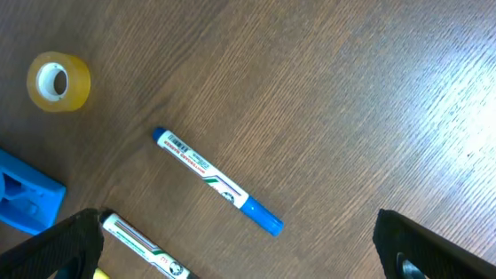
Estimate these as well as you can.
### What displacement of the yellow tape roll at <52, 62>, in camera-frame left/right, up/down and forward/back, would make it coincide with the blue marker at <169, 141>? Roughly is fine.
right by 0.11 m, down by 0.07 m, back by 0.01 m

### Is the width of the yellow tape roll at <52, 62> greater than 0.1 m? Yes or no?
no

